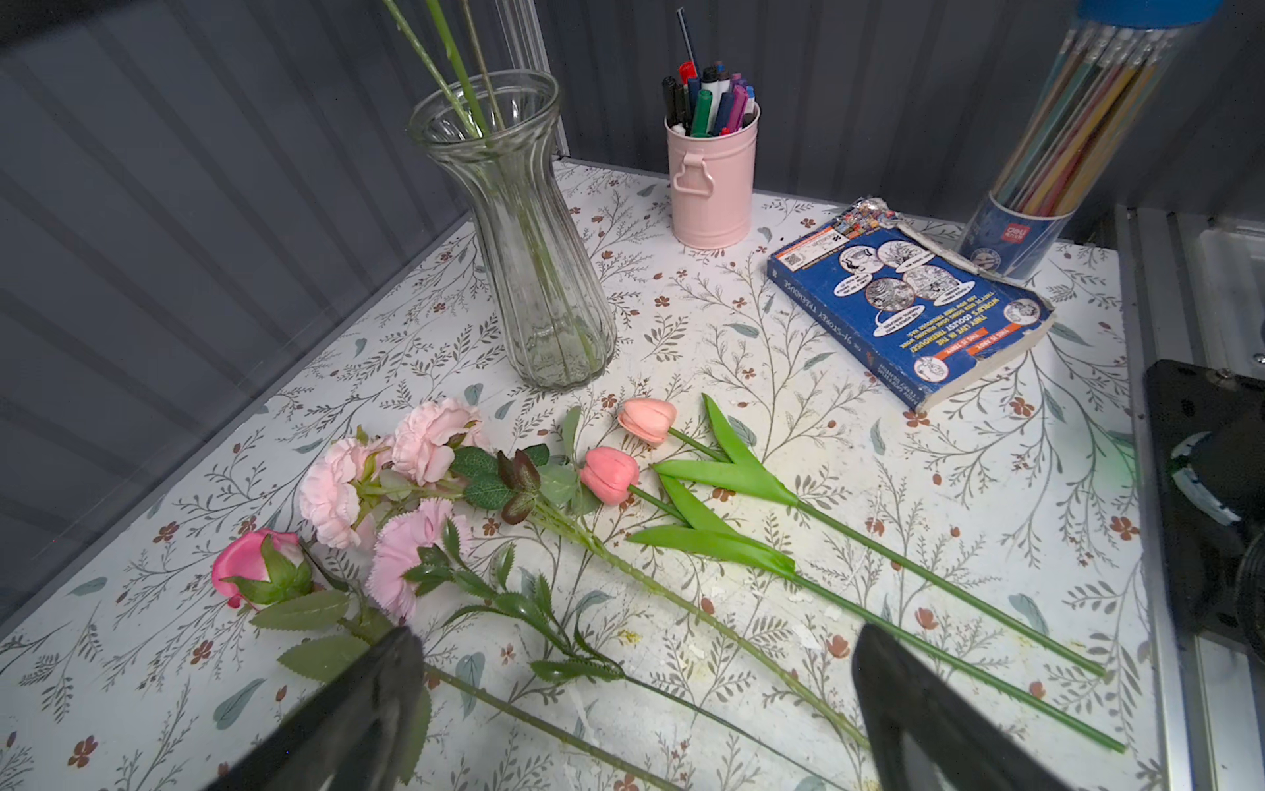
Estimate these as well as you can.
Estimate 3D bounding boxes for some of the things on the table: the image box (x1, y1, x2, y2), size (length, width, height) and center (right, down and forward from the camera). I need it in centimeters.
1. pink tulip: [212, 529, 304, 599], [4.9, 3.2, 4.3], [-26.4, 11.7, 32.3] cm
2. pink tulip: [579, 447, 640, 505], [3.7, 3.2, 3.3], [-1.6, 5.9, 33.3] cm
3. pink rose: [393, 398, 491, 483], [6.3, 4.3, 6.1], [-15.1, 3.9, 35.3] cm
4. pink tulip: [618, 399, 677, 447], [4.3, 2.4, 3.5], [1.3, 2.5, 35.3] cm

